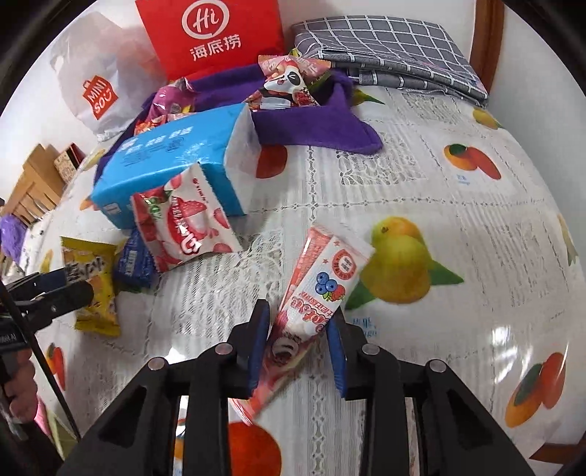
Pixel (184, 317) further away than pixel (292, 355)? Yes.
Using depth, how far is pixel (381, 133) from pixel (184, 317)? Around 24.4 centimetres.
Give me the range from the camera to pixel (331, 408). Around 10.2 centimetres.
